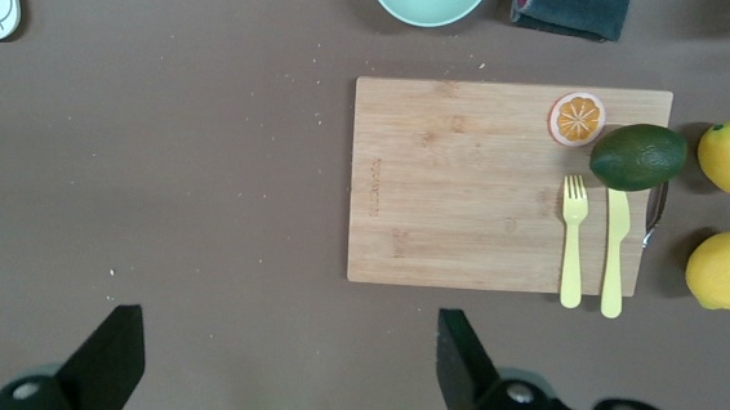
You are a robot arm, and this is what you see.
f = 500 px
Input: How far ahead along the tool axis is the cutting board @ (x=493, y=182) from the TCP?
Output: about 37.5 cm
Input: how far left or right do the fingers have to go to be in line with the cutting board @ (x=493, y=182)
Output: right: 19.4 cm
